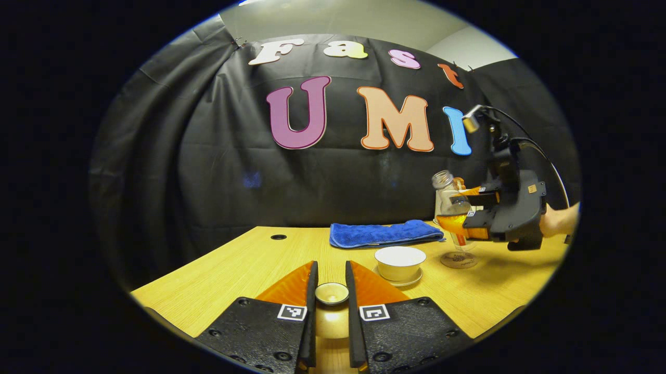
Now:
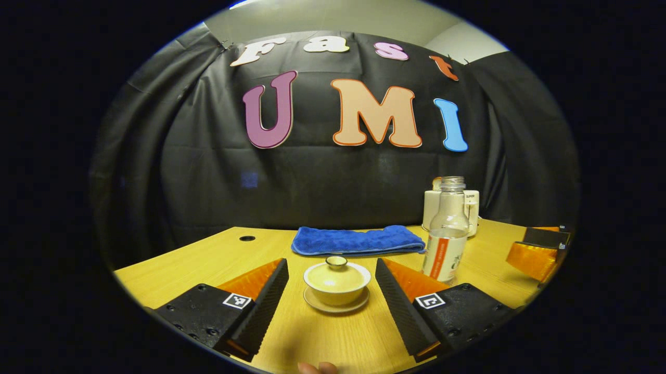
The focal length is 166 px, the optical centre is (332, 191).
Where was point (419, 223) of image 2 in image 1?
[430, 218]
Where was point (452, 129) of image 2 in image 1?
[458, 134]
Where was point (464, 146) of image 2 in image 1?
[468, 150]
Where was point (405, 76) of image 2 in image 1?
[418, 84]
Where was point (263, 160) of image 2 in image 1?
[289, 160]
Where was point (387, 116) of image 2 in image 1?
[405, 123]
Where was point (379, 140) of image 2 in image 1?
[399, 145]
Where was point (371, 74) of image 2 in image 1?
[389, 81]
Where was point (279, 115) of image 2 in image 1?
[310, 118]
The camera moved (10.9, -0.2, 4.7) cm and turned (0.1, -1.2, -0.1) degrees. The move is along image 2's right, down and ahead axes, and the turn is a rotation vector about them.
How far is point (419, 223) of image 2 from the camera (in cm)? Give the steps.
Match in image 1: (430, 218)
Lens distortion: too large to triangulate
Depth: about 58.9 cm
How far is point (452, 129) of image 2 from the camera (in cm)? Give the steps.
Match in image 1: (458, 134)
Lens distortion: too large to triangulate
Depth: about 54.2 cm
